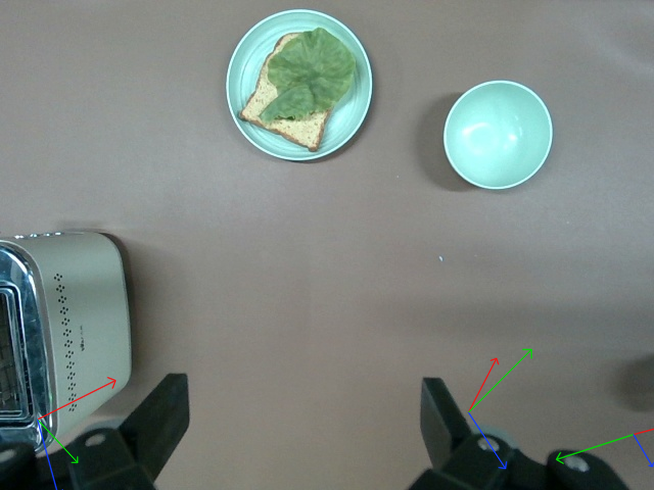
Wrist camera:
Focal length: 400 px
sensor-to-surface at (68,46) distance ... 57 cm
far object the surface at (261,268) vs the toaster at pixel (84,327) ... the surface at (261,268)
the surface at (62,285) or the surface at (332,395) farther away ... the surface at (332,395)
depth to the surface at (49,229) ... 60 cm
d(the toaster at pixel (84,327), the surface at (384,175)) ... 44 cm
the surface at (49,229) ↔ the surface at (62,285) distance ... 20 cm
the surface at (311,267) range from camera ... 58 cm
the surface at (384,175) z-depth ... 56 cm
